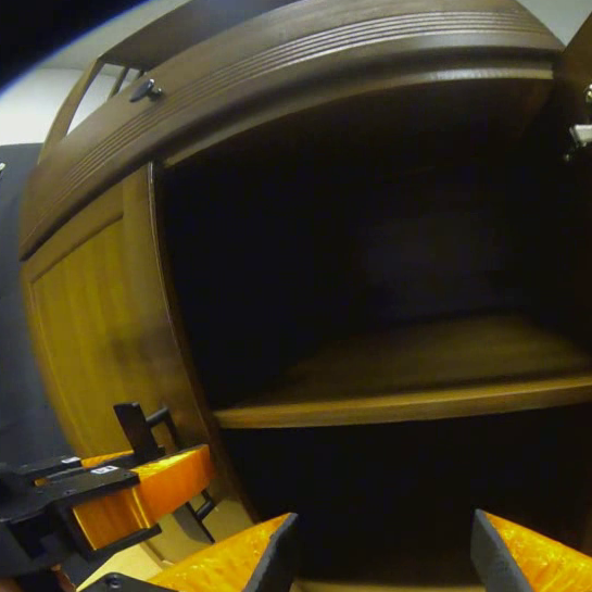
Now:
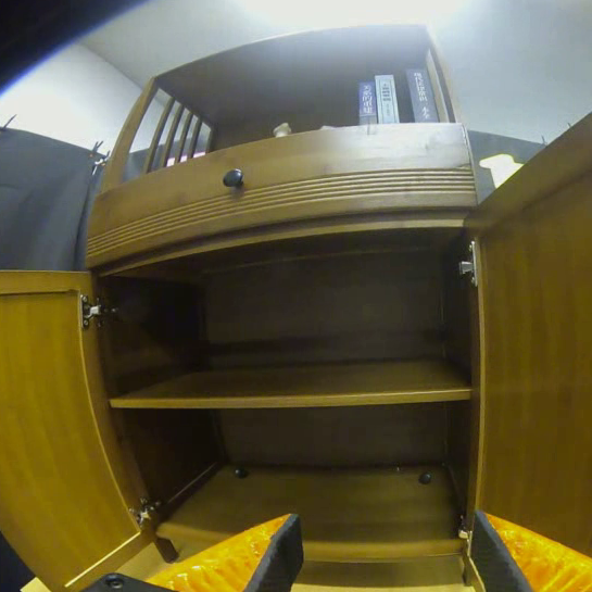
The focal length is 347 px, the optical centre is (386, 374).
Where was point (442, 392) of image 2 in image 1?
[563, 391]
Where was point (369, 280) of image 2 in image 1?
[410, 210]
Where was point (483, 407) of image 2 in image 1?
out of view
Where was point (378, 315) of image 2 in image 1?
[430, 256]
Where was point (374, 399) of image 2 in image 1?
[430, 410]
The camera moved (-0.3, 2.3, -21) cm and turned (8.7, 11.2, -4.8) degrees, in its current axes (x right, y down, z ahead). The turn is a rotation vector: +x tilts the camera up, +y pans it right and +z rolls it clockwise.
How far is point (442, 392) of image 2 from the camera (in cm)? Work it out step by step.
Match in image 1: (563, 391)
Lens distortion: too large to triangulate
Estimated depth ≈ 40.7 cm
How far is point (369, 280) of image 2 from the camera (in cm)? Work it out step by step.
Match in image 1: (410, 210)
Lens distortion: too large to triangulate
Estimated depth ≈ 69.0 cm
